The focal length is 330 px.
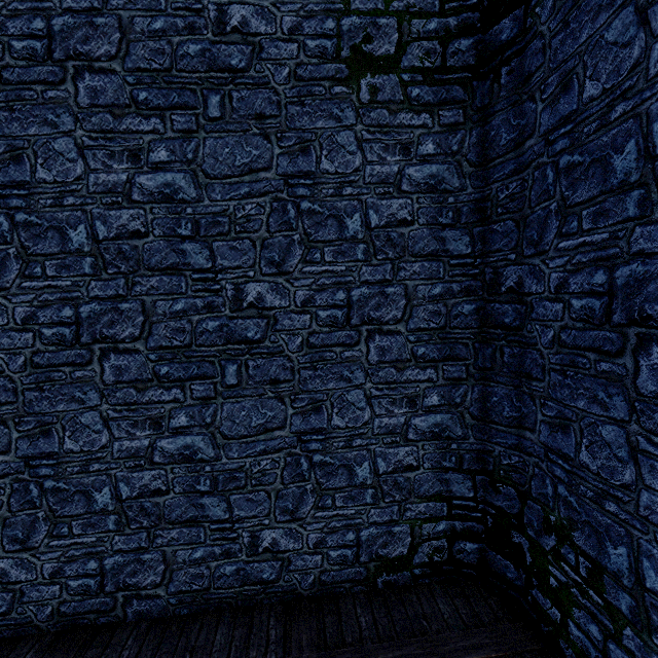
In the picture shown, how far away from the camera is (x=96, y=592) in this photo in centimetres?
447

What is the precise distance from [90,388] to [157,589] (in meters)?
2.94

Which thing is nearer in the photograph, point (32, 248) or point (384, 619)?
point (32, 248)

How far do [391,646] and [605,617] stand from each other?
2352mm

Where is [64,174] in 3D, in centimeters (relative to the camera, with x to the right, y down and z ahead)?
(-328, -192, 408)

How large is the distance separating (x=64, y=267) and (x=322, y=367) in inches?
139

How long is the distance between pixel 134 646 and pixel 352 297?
17.4 feet

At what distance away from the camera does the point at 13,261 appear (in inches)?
161

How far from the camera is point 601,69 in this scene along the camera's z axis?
2.93 meters

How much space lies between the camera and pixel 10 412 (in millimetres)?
4207

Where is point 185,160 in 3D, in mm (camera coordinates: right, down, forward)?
(-1834, -2150, 4207)

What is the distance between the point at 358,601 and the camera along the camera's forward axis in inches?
184

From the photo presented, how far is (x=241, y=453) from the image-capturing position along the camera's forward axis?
14.9 feet

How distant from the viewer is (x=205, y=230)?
4289 mm

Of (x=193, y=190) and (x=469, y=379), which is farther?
(x=469, y=379)

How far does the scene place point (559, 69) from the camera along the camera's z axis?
339 cm

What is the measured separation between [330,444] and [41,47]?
6150 mm

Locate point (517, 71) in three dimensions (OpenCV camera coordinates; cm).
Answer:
(228, -312, 398)

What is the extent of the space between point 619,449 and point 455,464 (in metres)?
2.22

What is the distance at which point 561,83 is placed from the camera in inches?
133

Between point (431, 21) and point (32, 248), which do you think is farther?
point (431, 21)
